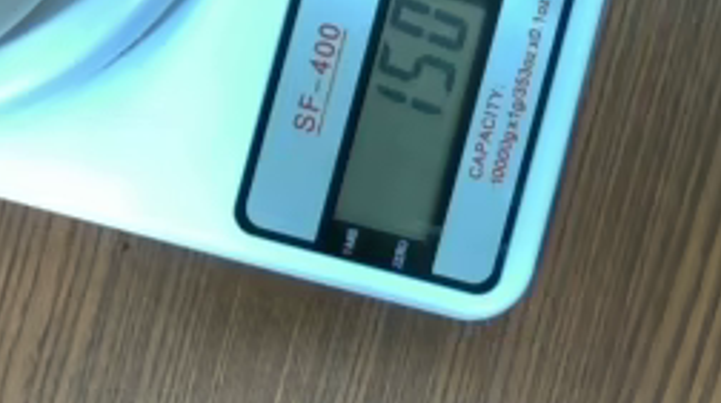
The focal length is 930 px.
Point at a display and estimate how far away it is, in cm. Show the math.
Pixel: (430, 44)
Edge pixels: (364, 96), (458, 120)
Size in the image = √((458 - 364)² + (120 - 96)²) = 97 px
Actual size ≈ 2.0 cm
Depth = focal length × actual size / size in the image = 930 × 2.0 / 97 = 19.2 cm
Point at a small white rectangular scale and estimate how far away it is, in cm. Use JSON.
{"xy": [321, 132], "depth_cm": 18.7}
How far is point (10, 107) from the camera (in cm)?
18.1
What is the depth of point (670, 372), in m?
0.205
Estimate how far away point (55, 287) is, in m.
0.208
